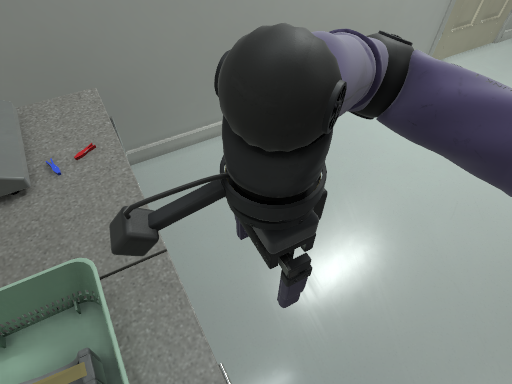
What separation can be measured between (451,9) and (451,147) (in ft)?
8.982

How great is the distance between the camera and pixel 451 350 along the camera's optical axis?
1.384m

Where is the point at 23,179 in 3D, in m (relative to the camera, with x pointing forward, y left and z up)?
(0.749, 0.499, 0.027)

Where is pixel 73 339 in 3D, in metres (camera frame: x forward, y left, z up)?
(0.549, 0.287, -0.232)

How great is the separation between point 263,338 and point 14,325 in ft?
3.301

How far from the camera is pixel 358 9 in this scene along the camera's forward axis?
2.042 meters

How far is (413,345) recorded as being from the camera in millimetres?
1394

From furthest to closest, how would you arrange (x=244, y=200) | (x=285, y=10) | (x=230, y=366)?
(x=285, y=10) > (x=230, y=366) > (x=244, y=200)

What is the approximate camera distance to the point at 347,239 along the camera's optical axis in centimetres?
170.8

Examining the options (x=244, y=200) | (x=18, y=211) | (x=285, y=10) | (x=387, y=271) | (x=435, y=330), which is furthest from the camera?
(x=285, y=10)

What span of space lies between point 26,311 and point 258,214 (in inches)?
20.41

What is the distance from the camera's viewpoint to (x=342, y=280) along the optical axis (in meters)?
1.568

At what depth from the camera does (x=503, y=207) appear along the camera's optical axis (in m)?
1.857

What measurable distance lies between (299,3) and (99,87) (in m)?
1.095

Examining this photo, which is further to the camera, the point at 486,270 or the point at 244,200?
the point at 486,270

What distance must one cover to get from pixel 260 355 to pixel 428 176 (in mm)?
1364

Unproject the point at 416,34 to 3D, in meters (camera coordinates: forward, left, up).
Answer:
(2.451, -1.127, 1.106)

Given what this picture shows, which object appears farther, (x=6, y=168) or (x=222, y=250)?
(x=222, y=250)

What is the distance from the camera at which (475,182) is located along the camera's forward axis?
6.460 ft

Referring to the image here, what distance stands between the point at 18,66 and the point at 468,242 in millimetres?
2151

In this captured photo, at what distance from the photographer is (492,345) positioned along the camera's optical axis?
140.0 cm

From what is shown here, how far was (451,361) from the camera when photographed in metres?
1.358

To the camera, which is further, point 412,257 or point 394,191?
point 394,191
